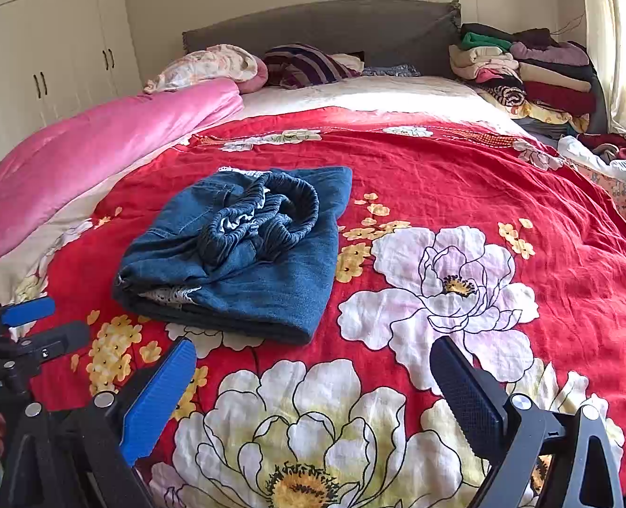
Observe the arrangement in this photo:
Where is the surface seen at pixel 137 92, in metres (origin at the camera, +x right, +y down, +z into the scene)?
(-1.780, -1.660, 2.232)

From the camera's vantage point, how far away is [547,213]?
24.8 centimetres

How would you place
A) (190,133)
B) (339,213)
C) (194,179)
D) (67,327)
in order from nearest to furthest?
(67,327), (339,213), (194,179), (190,133)

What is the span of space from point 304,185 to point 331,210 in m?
0.034

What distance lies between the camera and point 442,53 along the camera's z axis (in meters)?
1.458

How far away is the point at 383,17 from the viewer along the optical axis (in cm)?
143.4

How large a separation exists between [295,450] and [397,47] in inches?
83.48

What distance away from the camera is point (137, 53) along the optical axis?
78.79 inches

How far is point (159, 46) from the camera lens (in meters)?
1.928

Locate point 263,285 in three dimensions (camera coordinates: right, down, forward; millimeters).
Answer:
(-35, 23, 207)

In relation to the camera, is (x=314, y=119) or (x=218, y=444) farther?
(x=314, y=119)

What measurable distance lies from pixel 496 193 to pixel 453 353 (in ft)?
0.991

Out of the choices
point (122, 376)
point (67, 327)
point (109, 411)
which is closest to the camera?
point (109, 411)

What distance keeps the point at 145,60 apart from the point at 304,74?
2016mm

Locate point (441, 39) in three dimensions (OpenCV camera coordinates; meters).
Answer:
(0.852, -1.437, 1.408)

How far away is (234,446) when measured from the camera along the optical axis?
0.465 ft

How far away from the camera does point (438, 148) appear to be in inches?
15.85

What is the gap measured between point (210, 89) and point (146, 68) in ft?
7.146

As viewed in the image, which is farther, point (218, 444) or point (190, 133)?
point (190, 133)

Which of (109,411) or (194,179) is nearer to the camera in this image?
(109,411)

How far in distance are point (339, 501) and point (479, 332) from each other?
14.1 cm

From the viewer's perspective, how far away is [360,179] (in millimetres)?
352

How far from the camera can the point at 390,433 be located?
0.449 feet
